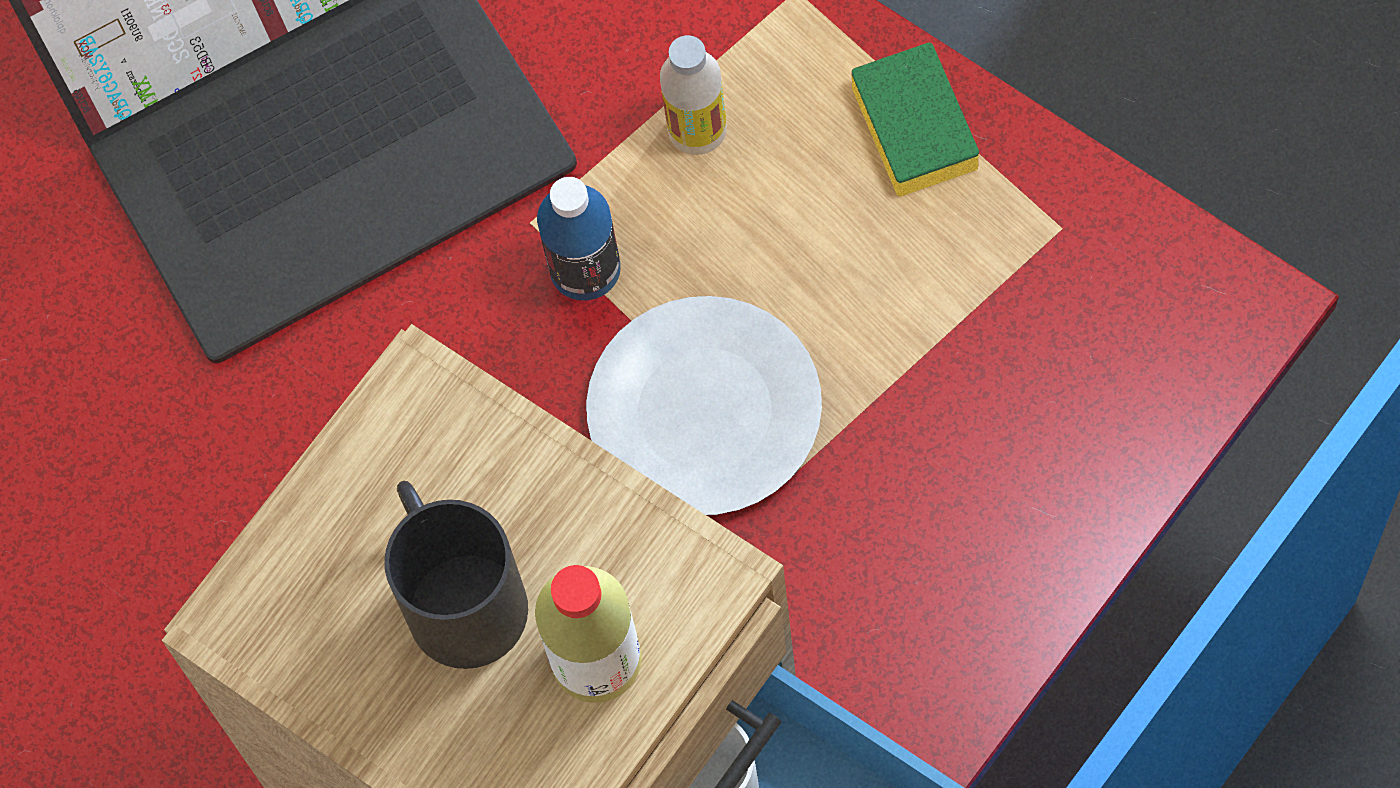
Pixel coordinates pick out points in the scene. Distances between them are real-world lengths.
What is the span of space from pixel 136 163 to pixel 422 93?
25.2 cm

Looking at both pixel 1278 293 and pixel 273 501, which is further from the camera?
pixel 1278 293

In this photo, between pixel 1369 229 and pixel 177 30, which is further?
pixel 1369 229

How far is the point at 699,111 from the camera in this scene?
9.010 feet

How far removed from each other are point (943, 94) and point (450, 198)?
427 millimetres

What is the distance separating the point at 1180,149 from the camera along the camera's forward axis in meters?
3.509

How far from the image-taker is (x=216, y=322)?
277.6 centimetres

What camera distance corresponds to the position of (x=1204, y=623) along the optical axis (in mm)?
2449

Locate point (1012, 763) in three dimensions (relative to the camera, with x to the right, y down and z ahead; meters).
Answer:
(0.309, 0.366, 3.270)

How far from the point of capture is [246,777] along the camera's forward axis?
263.9cm

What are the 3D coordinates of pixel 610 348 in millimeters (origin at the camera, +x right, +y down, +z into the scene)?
(-74, -38, 2741)

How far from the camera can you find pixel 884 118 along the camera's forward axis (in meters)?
2.785

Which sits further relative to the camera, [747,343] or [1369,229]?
[1369,229]

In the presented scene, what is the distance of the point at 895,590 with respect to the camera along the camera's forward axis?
2664 mm

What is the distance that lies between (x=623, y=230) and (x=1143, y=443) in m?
0.474

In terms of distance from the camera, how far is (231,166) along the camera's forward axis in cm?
282.9

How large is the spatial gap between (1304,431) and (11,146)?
1346 millimetres
